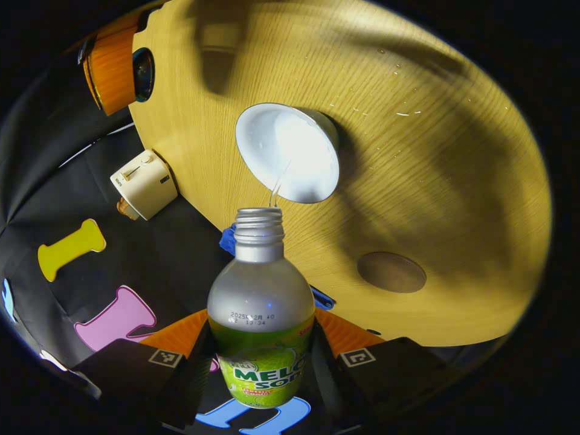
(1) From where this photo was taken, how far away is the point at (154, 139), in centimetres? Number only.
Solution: 39.2
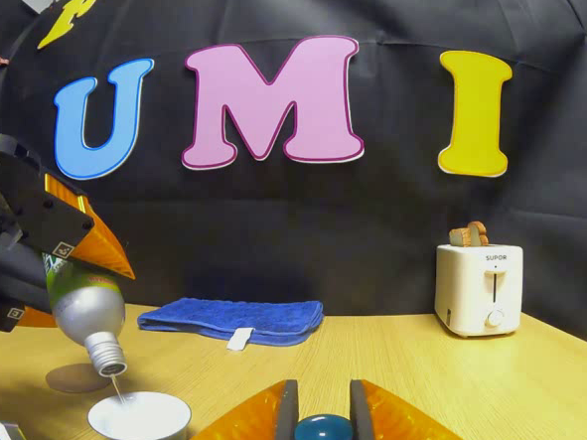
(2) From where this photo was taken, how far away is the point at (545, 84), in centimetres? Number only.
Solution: 50.8
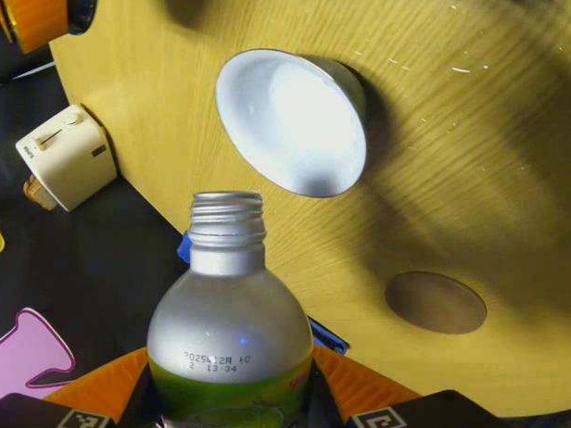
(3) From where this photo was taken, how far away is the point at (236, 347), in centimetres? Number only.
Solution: 7.7
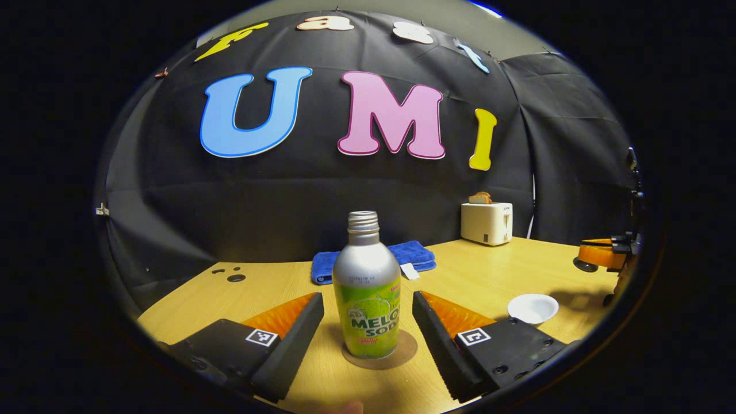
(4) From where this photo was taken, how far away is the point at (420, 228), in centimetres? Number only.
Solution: 59.7
